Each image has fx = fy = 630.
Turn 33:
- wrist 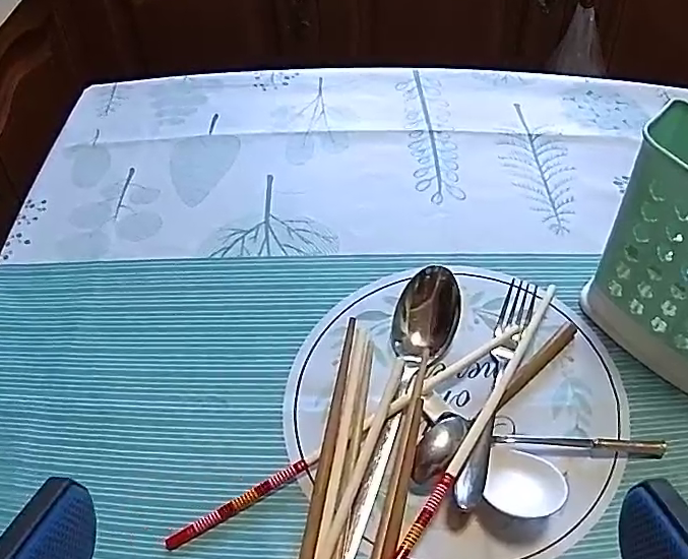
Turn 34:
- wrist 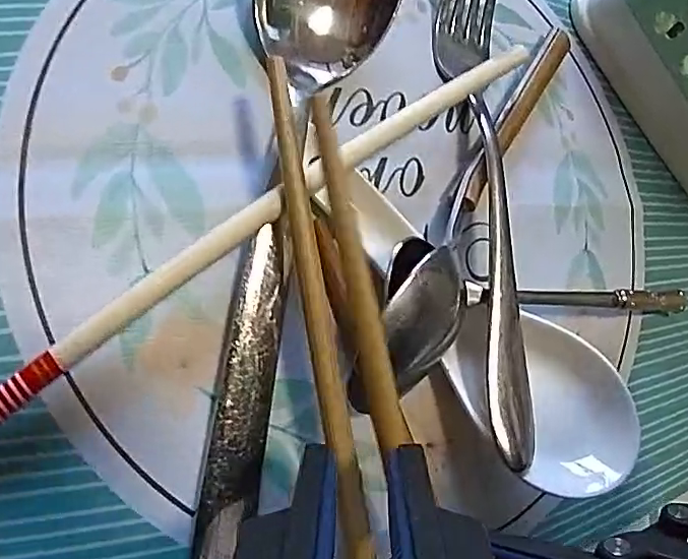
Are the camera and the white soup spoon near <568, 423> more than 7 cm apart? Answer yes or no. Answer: Yes
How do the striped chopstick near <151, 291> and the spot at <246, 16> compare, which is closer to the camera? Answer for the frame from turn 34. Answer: Of the striped chopstick near <151, 291> and the spot at <246, 16>, the shallower in depth is the striped chopstick near <151, 291>.
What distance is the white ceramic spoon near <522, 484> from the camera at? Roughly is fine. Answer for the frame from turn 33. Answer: The white ceramic spoon near <522, 484> sits 30 cm from the camera.
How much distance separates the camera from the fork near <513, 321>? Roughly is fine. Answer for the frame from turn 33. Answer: The fork near <513, 321> is at a depth of 38 cm.
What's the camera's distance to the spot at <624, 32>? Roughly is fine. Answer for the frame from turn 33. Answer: In camera coordinates, the spot at <624, 32> has a depth of 82 cm.
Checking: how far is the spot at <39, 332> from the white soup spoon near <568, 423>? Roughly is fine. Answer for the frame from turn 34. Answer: The spot at <39, 332> and the white soup spoon near <568, 423> are 13 cm apart.
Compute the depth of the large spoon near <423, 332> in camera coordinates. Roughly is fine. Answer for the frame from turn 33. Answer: The photo places the large spoon near <423, 332> at a depth of 36 cm.
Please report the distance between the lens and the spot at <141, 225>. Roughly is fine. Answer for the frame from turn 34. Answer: The spot at <141, 225> lies at roughly 13 cm from the camera.
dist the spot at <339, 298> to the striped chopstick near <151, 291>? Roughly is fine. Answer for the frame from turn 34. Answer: A straight line from the spot at <339, 298> to the striped chopstick near <151, 291> would be 4 cm long.
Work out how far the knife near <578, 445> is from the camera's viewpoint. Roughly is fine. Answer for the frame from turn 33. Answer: Relative to the camera, the knife near <578, 445> sits at a depth of 32 cm.
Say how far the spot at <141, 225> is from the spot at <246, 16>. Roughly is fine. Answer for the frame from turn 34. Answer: The 3D distance between the spot at <141, 225> and the spot at <246, 16> comes to 6 cm.
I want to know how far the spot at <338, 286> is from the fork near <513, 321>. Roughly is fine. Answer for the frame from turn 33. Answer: The estimated distance from the fork near <513, 321> to the spot at <338, 286> is 11 cm.
